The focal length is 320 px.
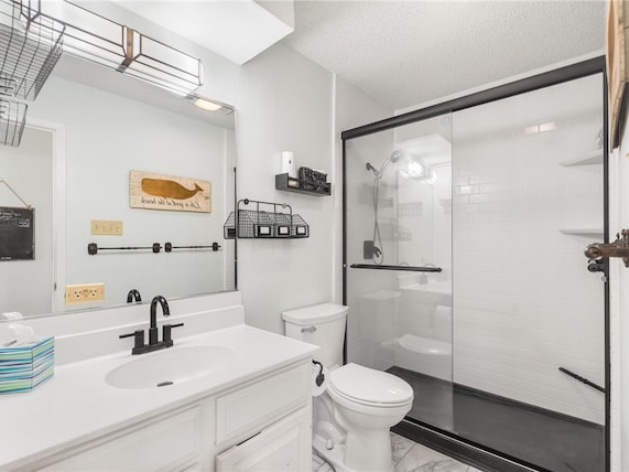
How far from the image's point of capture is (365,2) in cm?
162

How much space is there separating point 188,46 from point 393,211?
61.7 inches

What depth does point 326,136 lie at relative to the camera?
7.58ft

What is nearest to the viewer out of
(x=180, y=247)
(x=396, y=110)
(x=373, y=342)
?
(x=180, y=247)

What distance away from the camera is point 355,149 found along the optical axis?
7.87 ft

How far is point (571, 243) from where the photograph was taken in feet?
6.83

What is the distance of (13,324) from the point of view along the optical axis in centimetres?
103

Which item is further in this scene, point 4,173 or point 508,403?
point 508,403

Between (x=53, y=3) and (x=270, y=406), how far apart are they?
5.38 ft

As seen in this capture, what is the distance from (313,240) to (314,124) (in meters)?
0.82

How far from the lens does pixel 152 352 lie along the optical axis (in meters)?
1.30

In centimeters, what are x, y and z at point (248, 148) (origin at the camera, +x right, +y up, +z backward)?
(-37, 49, -180)

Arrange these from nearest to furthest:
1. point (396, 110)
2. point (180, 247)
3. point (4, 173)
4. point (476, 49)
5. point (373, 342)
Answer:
point (4, 173)
point (180, 247)
point (476, 49)
point (373, 342)
point (396, 110)

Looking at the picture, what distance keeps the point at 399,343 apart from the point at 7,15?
2.62m

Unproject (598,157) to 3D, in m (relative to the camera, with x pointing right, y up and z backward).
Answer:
(1.50, 0.42, -1.59)

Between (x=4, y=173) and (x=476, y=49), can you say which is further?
(x=476, y=49)

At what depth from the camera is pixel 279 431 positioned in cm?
118

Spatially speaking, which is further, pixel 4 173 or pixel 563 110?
pixel 563 110

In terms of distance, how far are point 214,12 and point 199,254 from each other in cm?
108

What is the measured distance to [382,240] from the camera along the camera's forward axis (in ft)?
7.60

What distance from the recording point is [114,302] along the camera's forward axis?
4.36ft

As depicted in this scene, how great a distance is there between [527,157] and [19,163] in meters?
2.85

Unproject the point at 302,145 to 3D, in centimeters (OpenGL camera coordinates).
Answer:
(-8, 61, -212)
